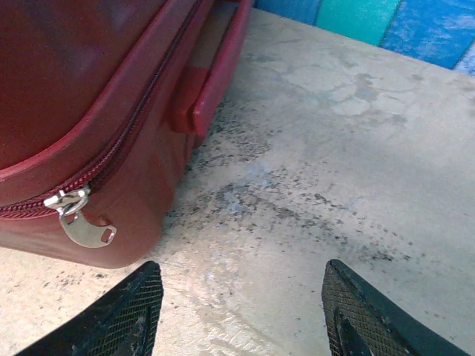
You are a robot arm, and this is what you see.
For a narrow frame that holds only half the photo, left or right, which half should go in so the red zipper @ (94,174) is excluded? Answer: right
If the gripper moved sideways into the red zipper @ (94,174), which side of the gripper, right or left, would trail behind the contact, as the camera sees it? Answer: right
Sorting the luggage @ (107,115) and the red zipper @ (94,174) by pixel row counted from the top, largest first, which ends up first in the list: the red zipper @ (94,174) or the luggage @ (107,115)? Answer: the red zipper
When listing objects in order starting from the image's right edge, does the luggage @ (107,115) come after or before the gripper? Answer: after
